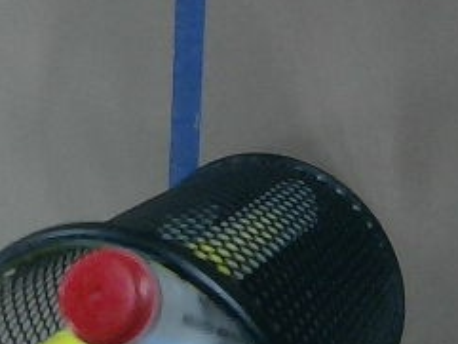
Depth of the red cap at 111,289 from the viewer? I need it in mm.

Around 141 millimeters.

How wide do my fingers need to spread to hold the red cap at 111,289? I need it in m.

roughly 0.015 meters

